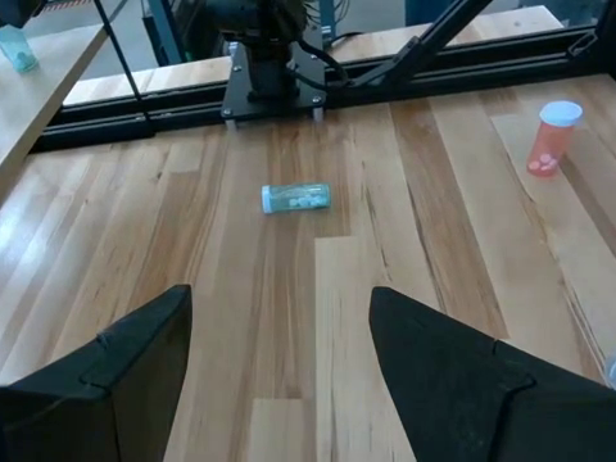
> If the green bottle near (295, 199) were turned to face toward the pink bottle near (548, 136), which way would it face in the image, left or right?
right
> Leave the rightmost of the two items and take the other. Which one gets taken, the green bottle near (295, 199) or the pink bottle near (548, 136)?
the green bottle
